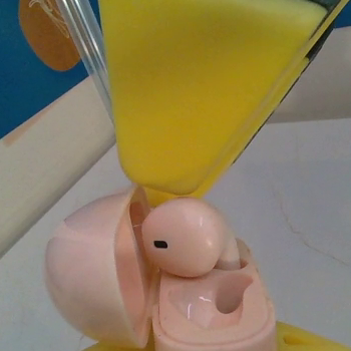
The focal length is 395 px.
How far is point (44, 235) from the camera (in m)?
0.60
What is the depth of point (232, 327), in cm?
6.5
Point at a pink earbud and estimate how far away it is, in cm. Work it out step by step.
Position in the image: (182, 239)
Opposite edges: (149, 257), (223, 218)
Apparent size = sqrt((223 - 149)**2 + (257 - 218)**2) = 84 px
Real size ~ 1.5 cm
Distance = focal length * real size / apparent size = 395 * 1.5 / 84 = 7.1 cm
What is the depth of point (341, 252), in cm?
41.1
